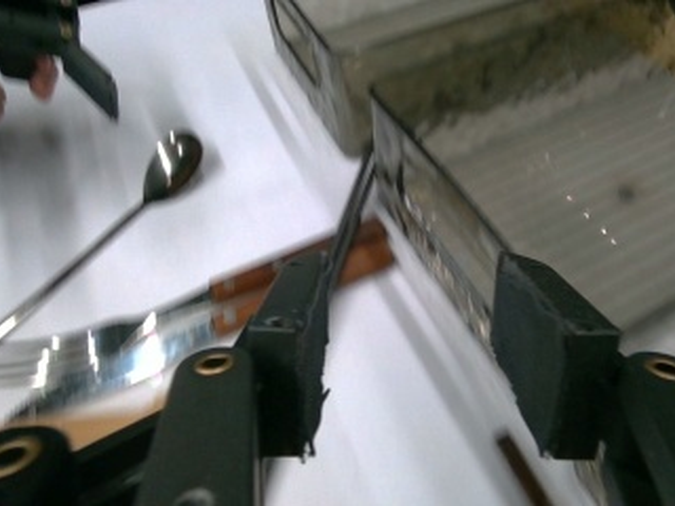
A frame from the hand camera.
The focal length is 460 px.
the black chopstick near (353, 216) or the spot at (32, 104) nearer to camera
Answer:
the black chopstick near (353, 216)
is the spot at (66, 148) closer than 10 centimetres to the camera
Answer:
no
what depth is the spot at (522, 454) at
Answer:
19 centimetres
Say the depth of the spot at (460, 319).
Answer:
22 centimetres
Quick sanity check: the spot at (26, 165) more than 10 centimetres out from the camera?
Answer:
yes
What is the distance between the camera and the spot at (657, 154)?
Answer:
27 centimetres
